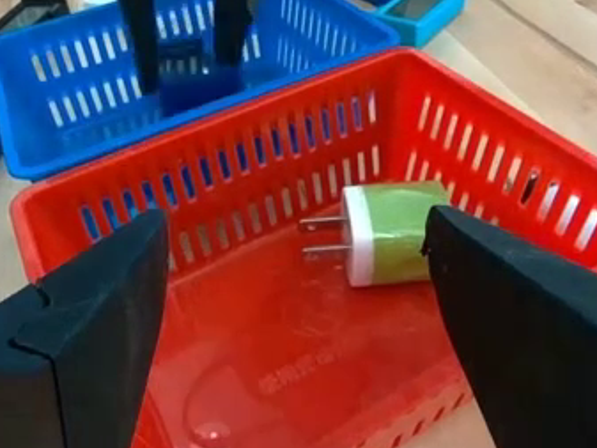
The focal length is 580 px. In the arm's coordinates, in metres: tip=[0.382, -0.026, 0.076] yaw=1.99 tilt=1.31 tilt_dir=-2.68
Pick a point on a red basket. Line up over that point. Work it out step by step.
Red basket: at (307, 374)
Spot straight below the gripper: below the image
Offset right in the image: about -0.007 m
Offset up in the image: about 0.028 m
Image right, in the arm's axes = (cos(yaw), sin(yaw)) = (cos(1.99), sin(1.99)) = (-0.407, 0.913)
Image up, in the arm's axes = (-sin(yaw), cos(yaw)) = (-0.913, -0.407)
Move = offset right * image right + offset up * image up = -0.007 * (-0.407, 0.913) + 0.028 * (-0.913, -0.407) = (-0.023, -0.018) m
New position = tip + move = (0.382, -0.026) + (-0.023, -0.018) = (0.359, -0.044) m
Length of the move = sqrt((-0.023)^2 + (-0.018)^2) = 0.029 m
Lined up before the move (within 0.02 m)? 0.029 >= 0.02, so no
